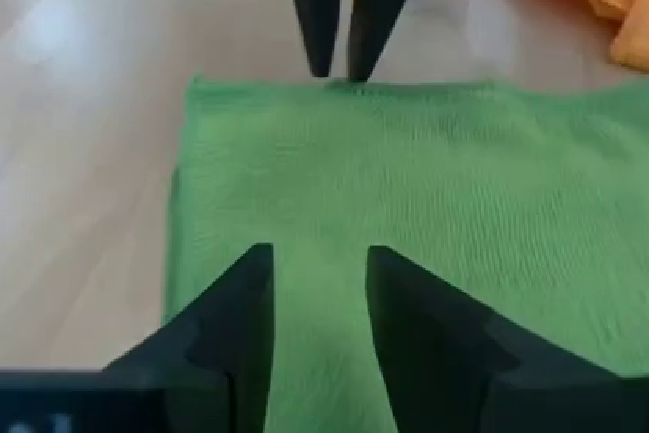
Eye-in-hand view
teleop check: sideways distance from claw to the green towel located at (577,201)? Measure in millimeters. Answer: I'd say 84 mm right.
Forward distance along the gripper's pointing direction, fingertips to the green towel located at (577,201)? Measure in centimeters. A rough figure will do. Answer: Estimated 5 cm.
